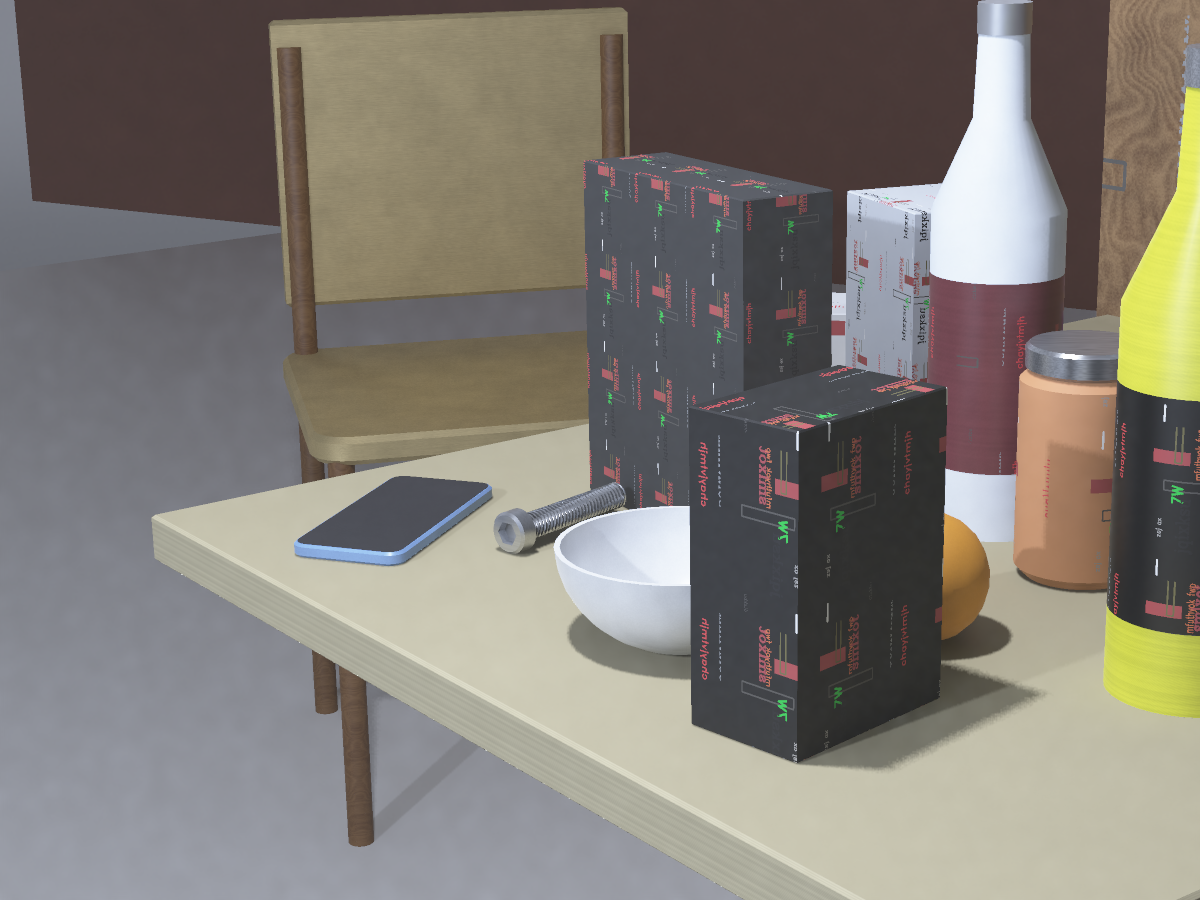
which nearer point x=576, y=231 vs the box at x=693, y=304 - The box at x=693, y=304
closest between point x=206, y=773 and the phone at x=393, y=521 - The phone at x=393, y=521
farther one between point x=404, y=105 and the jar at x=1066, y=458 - Point x=404, y=105
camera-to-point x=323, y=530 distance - 1.3 m
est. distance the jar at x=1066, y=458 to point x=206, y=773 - 1.6 m
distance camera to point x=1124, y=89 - 1.8 m
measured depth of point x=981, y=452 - 1.2 m
